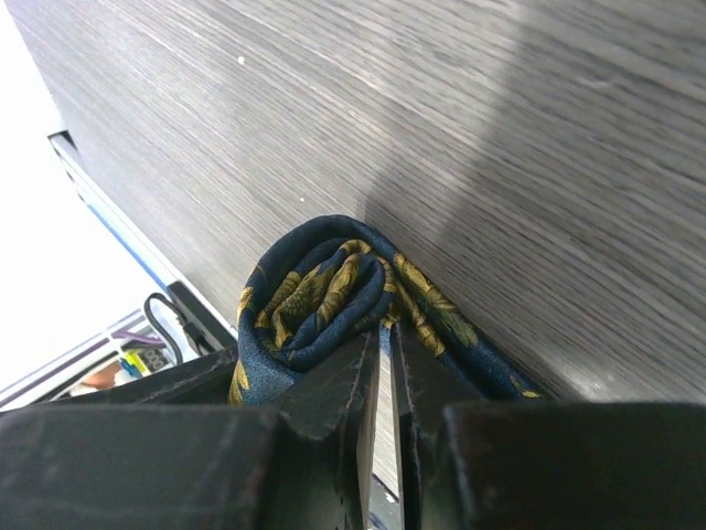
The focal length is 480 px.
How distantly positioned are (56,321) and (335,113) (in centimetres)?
60.5

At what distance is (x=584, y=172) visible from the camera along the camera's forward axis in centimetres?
7.9

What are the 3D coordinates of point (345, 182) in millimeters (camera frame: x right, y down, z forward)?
(-2, -23, 136)

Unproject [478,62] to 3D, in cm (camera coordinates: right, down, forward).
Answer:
(2.2, -3.6, 8.4)

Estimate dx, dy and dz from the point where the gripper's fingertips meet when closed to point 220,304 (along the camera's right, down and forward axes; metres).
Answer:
(-0.098, 0.007, 0.180)

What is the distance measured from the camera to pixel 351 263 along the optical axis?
0.132 m

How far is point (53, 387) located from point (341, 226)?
0.629 metres

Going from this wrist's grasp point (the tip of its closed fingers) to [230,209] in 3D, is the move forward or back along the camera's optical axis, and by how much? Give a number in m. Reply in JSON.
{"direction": "forward", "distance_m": 0.068}

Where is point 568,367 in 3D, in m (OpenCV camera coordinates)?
(0.050, 0.024, 0.107)

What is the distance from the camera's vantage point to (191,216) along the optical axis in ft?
0.882

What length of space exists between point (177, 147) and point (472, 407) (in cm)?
21.8

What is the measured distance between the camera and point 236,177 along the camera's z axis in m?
0.192

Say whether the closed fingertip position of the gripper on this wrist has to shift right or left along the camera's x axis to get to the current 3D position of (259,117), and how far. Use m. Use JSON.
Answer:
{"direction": "left", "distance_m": 0.038}

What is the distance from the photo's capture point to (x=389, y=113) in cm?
10.8

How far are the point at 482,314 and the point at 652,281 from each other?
47 millimetres

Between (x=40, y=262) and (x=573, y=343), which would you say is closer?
(x=573, y=343)

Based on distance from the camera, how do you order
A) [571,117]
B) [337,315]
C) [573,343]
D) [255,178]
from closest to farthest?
1. [571,117]
2. [573,343]
3. [337,315]
4. [255,178]

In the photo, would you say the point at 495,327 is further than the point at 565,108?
Yes

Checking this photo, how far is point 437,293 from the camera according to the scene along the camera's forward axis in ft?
0.423

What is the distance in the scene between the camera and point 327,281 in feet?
0.433

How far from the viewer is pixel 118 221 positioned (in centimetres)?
43.3

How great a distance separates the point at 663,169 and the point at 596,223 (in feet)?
0.052

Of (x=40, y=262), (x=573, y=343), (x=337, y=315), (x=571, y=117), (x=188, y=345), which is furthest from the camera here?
(x=40, y=262)

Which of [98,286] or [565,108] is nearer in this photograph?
[565,108]

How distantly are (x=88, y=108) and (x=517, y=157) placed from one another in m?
0.298

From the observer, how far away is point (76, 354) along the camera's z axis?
645mm

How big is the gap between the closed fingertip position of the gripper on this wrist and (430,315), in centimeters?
2.4
